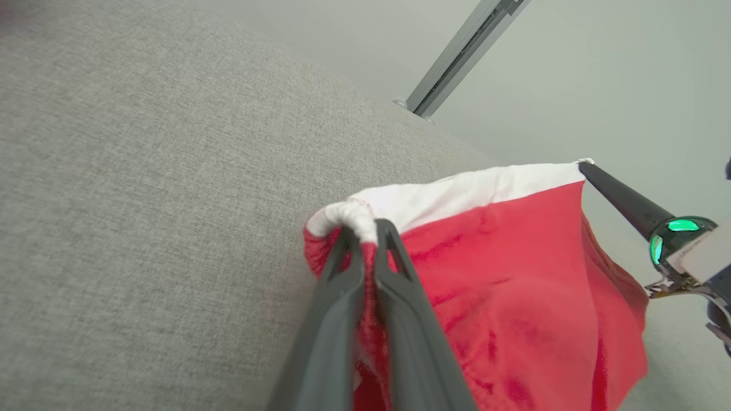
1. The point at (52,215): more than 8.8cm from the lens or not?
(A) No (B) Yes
B
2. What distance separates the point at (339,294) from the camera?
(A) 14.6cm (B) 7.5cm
B
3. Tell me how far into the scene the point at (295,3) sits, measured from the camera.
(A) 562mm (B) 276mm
A
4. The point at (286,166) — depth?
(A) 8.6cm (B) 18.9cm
B
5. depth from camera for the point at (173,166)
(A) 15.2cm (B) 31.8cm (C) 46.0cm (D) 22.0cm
A
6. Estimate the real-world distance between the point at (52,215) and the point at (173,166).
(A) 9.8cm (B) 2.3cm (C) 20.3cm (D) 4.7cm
D
